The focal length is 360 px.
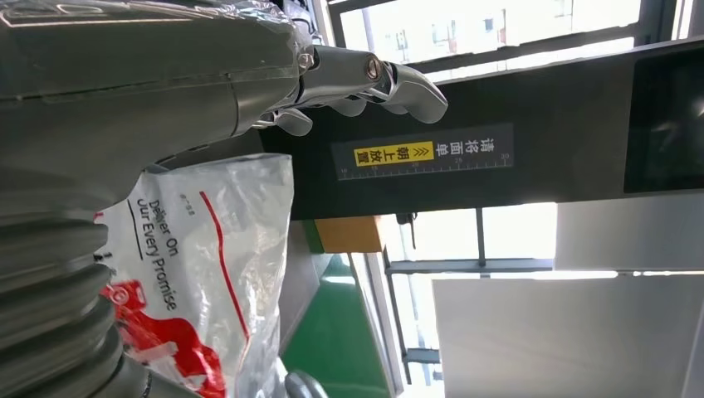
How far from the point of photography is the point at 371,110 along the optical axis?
1.384 ft

